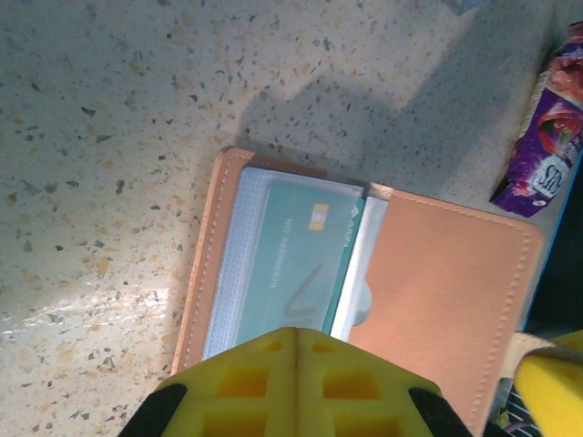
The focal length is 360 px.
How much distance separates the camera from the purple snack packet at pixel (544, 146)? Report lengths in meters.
0.302 m.
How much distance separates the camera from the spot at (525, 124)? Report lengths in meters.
0.312 m.
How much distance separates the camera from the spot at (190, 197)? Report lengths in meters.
0.120 m.
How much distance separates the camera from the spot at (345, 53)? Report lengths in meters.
0.151 m.
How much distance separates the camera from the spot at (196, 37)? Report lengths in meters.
0.107 m.
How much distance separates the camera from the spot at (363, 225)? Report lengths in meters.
0.140 m.
